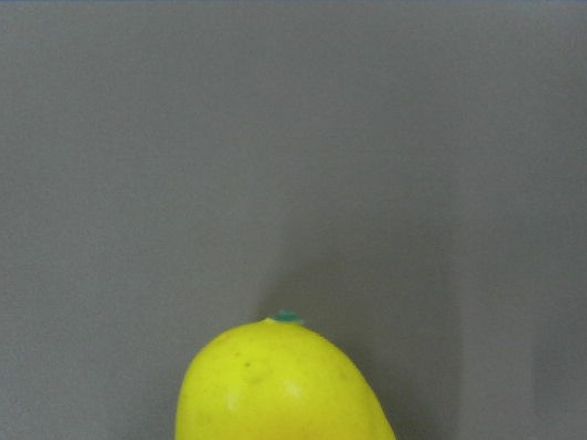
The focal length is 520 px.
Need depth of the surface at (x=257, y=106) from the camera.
17.8 cm
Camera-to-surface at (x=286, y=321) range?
15.5 cm
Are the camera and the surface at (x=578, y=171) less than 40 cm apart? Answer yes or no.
yes
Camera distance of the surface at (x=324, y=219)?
17.8 cm
